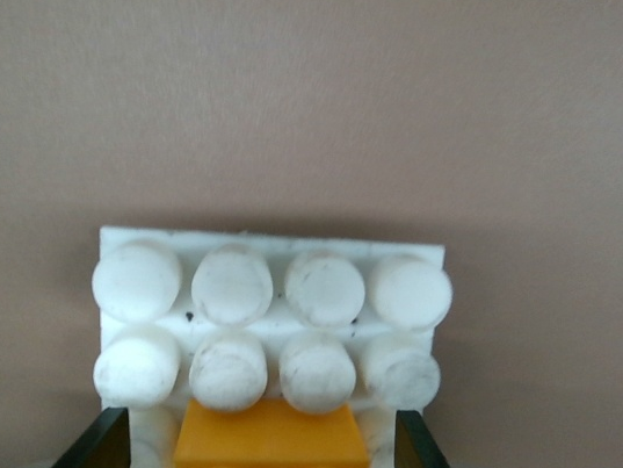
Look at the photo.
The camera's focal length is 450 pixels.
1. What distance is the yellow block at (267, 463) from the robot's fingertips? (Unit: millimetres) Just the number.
28
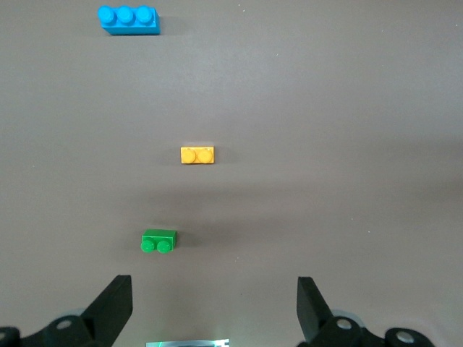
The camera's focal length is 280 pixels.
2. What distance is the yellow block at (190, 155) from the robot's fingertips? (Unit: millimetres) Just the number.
386
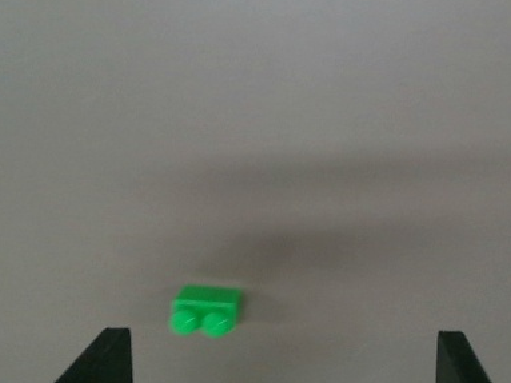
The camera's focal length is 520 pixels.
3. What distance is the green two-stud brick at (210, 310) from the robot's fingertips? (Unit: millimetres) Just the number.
390
